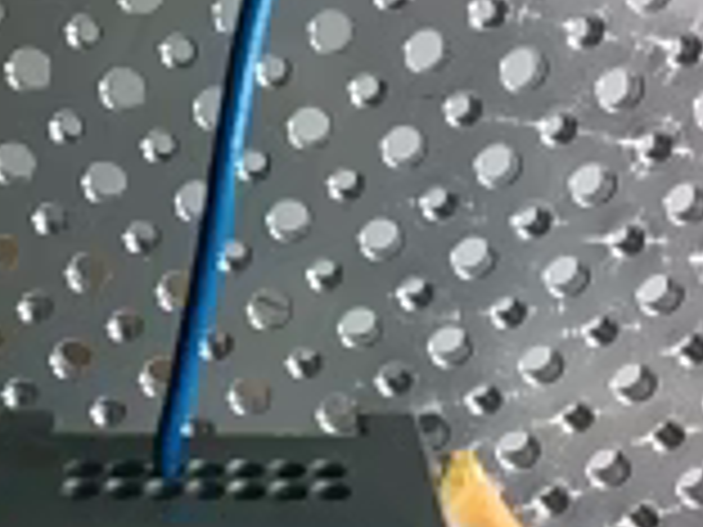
* **viewer distance to point (322, 191):** 288 mm.
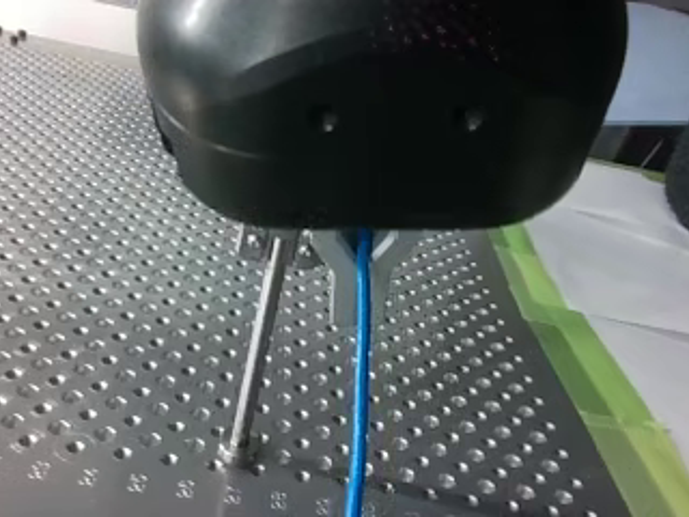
* **viewer distance to point (651, 130):** 1289 mm.
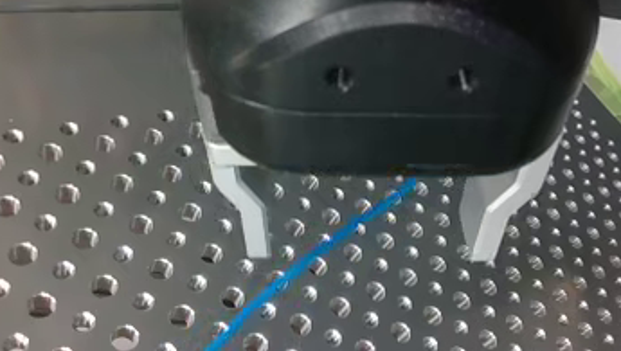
* **viewer distance to point (26, 278):** 186 mm.
